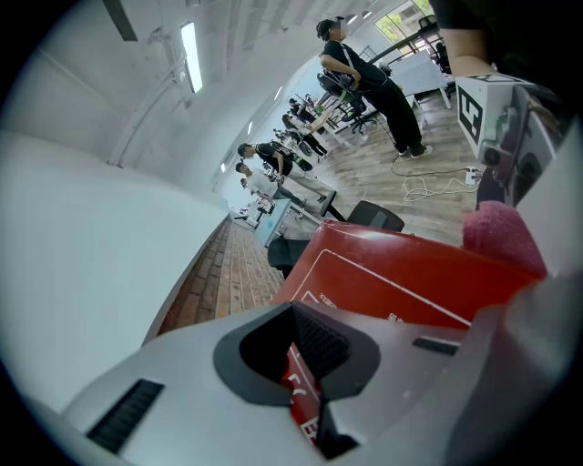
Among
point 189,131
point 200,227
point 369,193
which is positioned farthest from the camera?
point 189,131

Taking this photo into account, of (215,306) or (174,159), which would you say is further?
(174,159)

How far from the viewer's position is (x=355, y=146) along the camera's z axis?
227.0 centimetres

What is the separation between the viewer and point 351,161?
2.210m

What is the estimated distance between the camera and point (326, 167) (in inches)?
111.53

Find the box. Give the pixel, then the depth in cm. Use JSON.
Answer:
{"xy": [400, 274], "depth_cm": 7.1}

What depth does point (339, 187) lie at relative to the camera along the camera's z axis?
7.226 ft

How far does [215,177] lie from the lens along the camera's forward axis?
302.5 centimetres

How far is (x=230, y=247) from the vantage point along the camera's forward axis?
1.199 meters

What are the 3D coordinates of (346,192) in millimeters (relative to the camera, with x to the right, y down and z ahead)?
(885, -650, 2008)

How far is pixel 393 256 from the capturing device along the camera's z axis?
0.080m

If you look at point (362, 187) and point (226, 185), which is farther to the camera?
point (226, 185)

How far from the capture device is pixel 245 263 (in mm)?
1034

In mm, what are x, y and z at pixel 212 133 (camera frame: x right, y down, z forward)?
(-1743, -2271, 2429)

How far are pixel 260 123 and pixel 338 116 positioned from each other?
6.946 feet

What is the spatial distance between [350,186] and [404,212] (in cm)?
103.1

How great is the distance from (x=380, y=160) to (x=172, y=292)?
2.449 m

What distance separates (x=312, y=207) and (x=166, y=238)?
2636 mm
